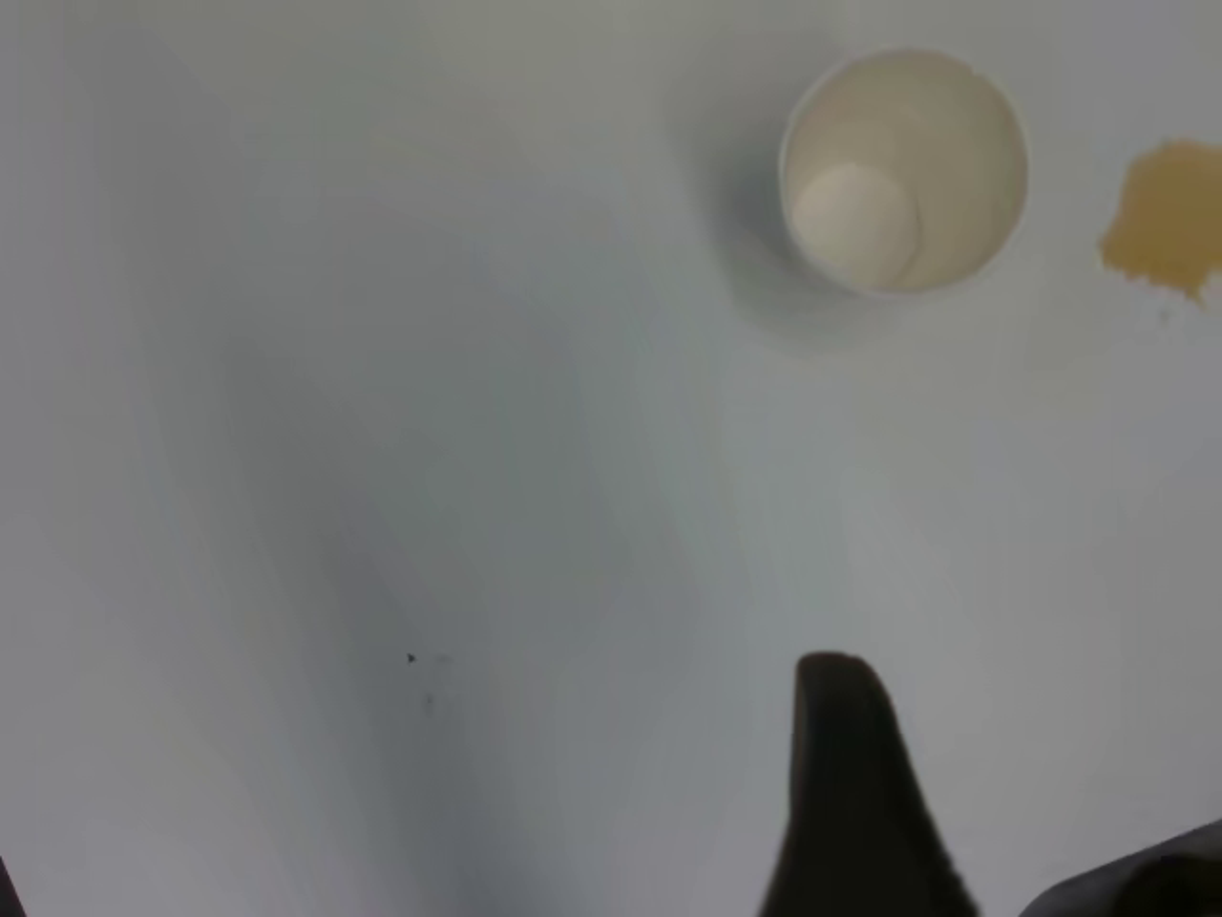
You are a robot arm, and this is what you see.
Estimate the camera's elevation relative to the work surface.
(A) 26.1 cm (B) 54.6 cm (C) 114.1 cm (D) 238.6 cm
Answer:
(B)
